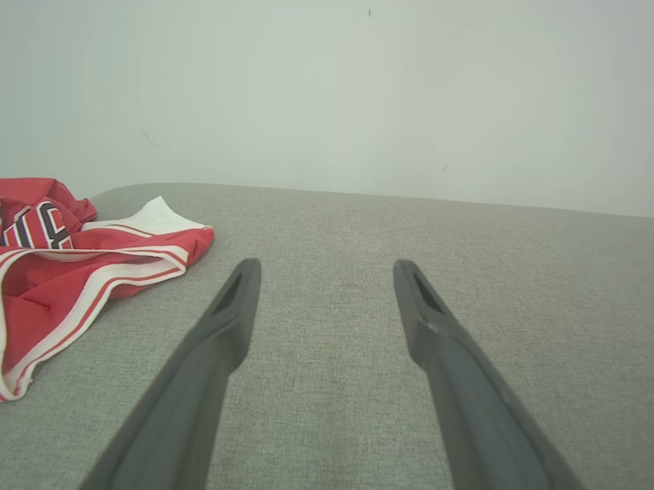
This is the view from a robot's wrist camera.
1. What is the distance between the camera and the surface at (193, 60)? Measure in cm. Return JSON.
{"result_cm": 56.8}
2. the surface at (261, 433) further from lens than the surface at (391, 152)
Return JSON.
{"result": false}
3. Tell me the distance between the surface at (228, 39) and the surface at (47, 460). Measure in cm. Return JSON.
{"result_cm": 61.3}
